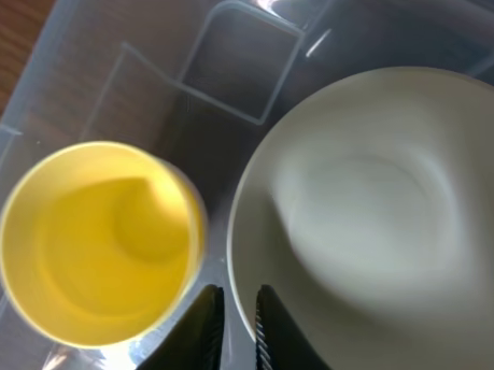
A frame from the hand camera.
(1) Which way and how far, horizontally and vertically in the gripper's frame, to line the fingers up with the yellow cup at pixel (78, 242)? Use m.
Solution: 0.081 to the left, 0.029 down
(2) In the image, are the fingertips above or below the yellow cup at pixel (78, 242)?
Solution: below
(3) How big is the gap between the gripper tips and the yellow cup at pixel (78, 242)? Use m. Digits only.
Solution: 0.115
